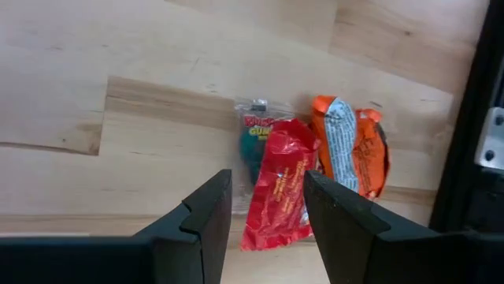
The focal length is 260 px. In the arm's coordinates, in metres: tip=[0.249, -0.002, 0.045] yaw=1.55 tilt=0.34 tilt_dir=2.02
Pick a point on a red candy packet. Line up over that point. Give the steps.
Red candy packet: at (277, 226)
Spot straight below the gripper: (242, 153)
Error right in the picture ~ 0.016 m
Error up in the picture ~ -0.040 m
Picture right, in the arm's axes = (cos(yaw), sin(yaw)) = (cos(1.55), sin(1.55)) = (0.021, 1.000)
Picture up, in the arm's axes = (-sin(yaw), cos(yaw)) = (-1.000, 0.021)
Move = error right * picture right + error up * picture up = 0.016 * (0.021, 1.000) + (-0.040) * (-1.000, 0.021) = (0.040, 0.015) m
New position = tip + move = (0.249, -0.002) + (0.040, 0.015) = (0.289, 0.013) m
Length of the move = sqrt(0.040**2 + 0.015**2) = 0.043 m
Already lined up (within 0.02 m)? 0.043 >= 0.02, so no
